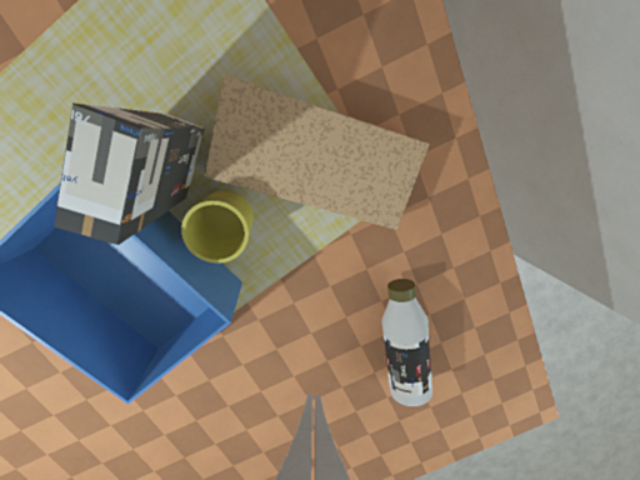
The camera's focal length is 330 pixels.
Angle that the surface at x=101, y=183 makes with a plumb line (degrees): 90
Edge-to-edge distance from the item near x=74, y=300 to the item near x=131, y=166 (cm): 0.5
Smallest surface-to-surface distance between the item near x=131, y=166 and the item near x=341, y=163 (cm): 1.4
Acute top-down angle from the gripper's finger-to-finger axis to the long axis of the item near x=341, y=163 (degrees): 16
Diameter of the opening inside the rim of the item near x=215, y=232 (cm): 5.0
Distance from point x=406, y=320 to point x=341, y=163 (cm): 18.1
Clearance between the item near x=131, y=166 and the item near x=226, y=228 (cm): 1.5
